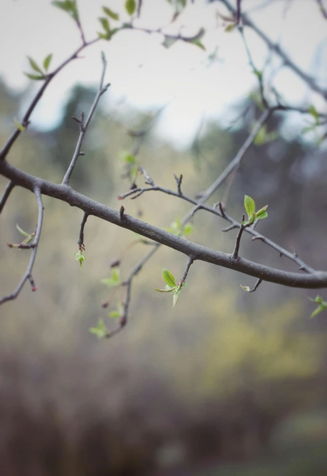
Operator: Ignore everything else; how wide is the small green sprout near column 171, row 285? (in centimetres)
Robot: 2.0 cm.
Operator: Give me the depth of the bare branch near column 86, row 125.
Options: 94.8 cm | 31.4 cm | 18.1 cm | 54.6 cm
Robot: 31.4 cm
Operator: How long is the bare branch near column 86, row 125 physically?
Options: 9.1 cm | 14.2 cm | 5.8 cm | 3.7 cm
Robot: 9.1 cm
